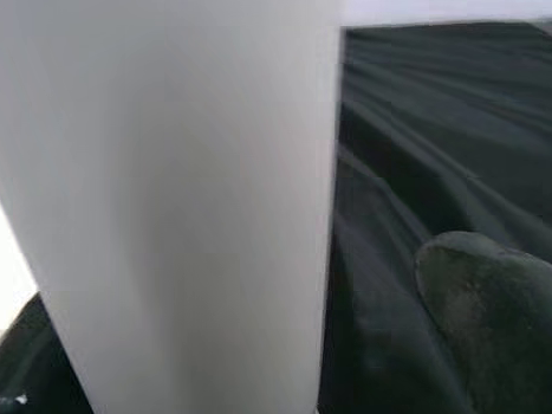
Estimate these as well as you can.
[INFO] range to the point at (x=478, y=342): 73 mm.
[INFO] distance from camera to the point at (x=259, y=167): 54 mm.
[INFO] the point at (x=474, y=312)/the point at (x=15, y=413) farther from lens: The point at (x=474, y=312).
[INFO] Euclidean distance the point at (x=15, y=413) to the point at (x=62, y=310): 13 mm.
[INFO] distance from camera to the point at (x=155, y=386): 59 mm.
